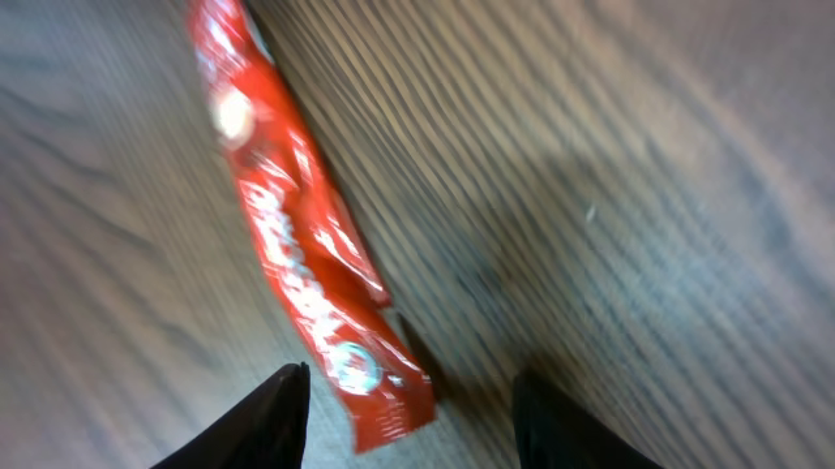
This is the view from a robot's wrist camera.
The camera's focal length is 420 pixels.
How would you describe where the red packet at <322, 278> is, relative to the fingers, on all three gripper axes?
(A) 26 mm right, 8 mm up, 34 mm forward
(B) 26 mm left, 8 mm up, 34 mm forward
B
